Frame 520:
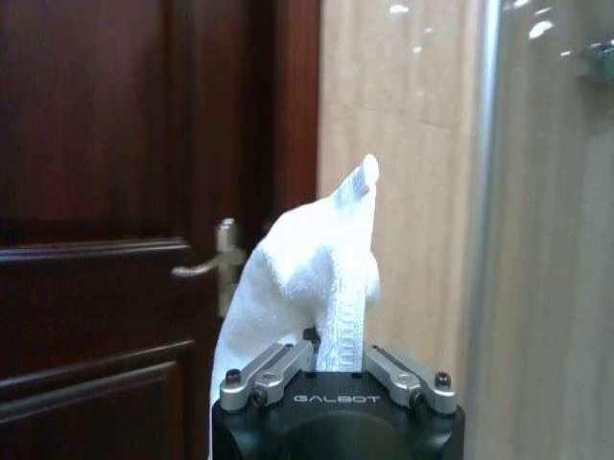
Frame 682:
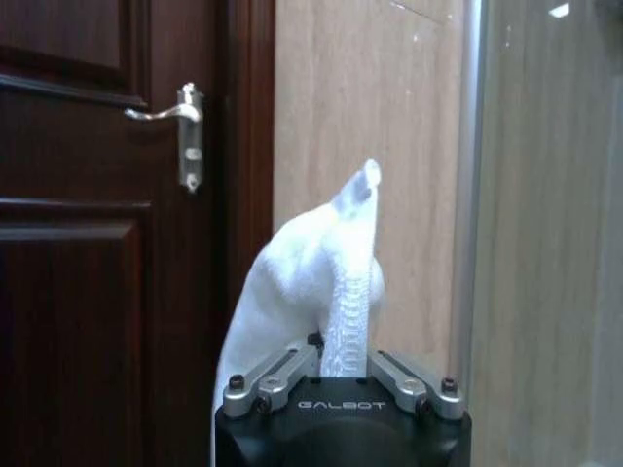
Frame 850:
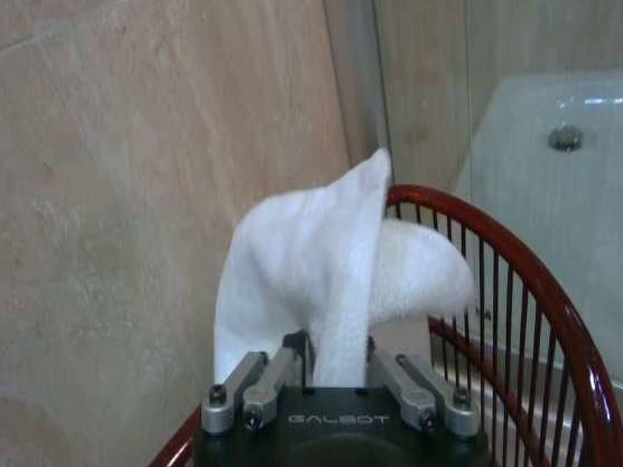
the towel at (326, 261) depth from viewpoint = 19 centimeters
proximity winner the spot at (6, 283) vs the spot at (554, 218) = the spot at (6, 283)
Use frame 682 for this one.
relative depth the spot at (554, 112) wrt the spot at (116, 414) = 43 centimeters
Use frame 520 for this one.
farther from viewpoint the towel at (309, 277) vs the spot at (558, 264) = the spot at (558, 264)
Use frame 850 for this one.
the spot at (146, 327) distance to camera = 25 centimeters
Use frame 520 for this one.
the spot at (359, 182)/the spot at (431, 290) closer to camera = the spot at (359, 182)
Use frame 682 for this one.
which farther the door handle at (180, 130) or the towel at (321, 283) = the door handle
